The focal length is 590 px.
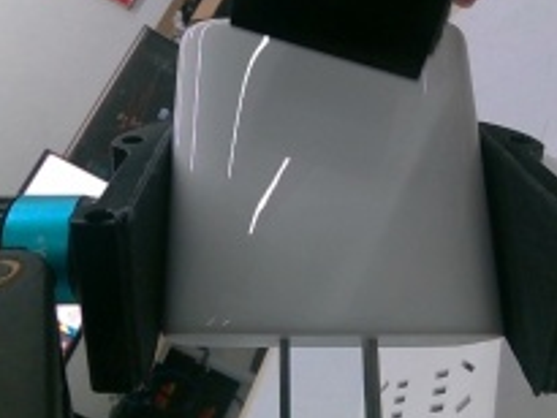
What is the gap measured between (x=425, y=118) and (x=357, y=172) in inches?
0.50

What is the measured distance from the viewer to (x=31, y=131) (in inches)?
120.90

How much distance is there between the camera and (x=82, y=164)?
1.836 m

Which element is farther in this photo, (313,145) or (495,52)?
(495,52)

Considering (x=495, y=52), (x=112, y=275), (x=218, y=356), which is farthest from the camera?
(x=218, y=356)

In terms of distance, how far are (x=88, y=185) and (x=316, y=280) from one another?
181.5cm

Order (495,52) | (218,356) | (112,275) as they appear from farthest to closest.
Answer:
(218,356), (495,52), (112,275)

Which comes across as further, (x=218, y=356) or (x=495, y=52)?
(x=218, y=356)

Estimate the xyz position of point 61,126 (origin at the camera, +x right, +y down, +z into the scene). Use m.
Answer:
(-1.162, -0.446, 3.109)

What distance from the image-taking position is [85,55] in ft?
10.331

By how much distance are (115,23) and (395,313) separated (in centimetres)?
342.0

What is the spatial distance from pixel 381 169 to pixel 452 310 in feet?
0.065

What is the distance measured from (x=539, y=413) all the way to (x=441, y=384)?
1.40 inches

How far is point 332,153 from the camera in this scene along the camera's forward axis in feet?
0.256

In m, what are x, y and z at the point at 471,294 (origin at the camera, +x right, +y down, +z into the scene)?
(0.024, 0.011, 0.076)

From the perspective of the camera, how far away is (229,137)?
7.9 cm

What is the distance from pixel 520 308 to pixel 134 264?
4.6 centimetres

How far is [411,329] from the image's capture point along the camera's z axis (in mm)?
74

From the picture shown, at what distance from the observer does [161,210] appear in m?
0.076

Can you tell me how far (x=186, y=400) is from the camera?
270.6 cm

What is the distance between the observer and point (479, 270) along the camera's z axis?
7.7 cm

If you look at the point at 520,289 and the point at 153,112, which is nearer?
the point at 520,289

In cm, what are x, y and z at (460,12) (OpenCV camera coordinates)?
(15.4, -16.7, 48.9)
